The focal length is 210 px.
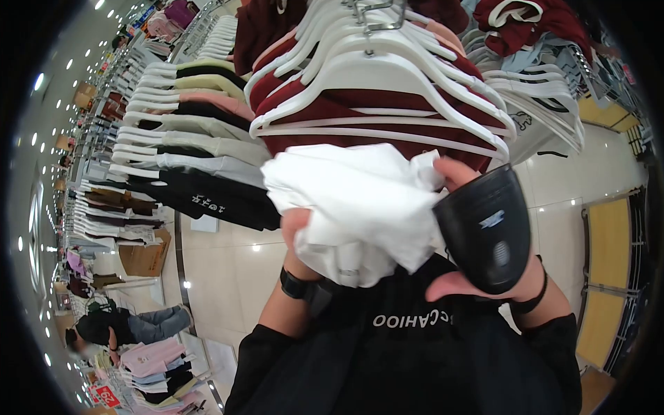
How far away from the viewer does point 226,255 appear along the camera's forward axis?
5.159 ft

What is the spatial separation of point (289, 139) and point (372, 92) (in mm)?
194

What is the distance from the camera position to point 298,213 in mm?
220

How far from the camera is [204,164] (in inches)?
12.27

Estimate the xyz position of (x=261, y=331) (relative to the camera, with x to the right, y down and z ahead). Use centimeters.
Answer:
(-12.7, 21.8, 32.0)

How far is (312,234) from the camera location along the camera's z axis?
0.706 feet

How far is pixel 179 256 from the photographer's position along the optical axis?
5.631ft

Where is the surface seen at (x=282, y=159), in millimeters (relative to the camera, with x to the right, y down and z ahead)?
(-52, -50, 216)

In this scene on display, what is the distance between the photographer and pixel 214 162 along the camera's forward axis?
0.326 m

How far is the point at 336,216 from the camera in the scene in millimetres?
192

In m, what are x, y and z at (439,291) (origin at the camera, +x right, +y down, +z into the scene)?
(0.092, 0.072, 0.156)

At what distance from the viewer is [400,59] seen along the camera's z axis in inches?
4.82

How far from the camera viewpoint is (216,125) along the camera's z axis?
35.4 centimetres
